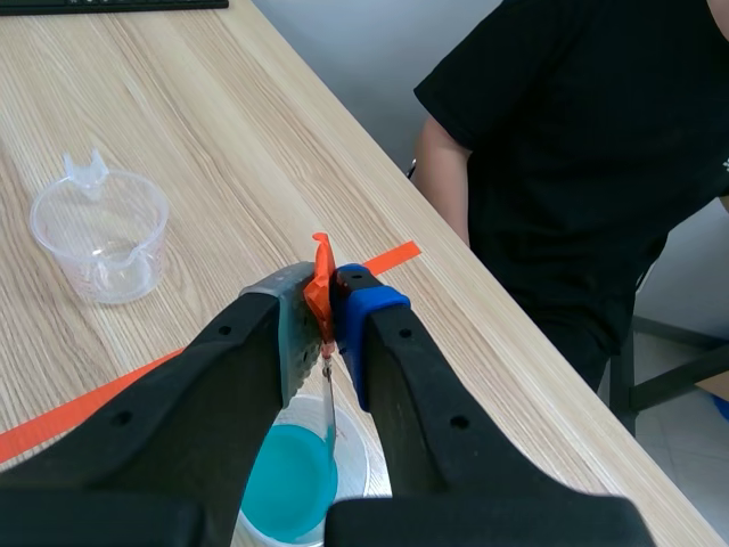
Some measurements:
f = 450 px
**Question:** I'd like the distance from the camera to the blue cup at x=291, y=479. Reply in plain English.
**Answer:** About 34.7cm from the camera.

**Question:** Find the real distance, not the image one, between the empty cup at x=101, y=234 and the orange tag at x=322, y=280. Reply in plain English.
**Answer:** Approximately 39.6cm.

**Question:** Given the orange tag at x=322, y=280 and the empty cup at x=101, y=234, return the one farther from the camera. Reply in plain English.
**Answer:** The empty cup, it's more distant.

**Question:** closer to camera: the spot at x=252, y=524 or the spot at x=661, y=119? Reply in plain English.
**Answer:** The spot at x=252, y=524, I think.

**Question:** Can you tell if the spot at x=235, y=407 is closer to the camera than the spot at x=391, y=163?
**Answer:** Yep.

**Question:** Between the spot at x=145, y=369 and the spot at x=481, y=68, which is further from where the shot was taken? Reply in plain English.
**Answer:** The farther one is the spot at x=481, y=68.

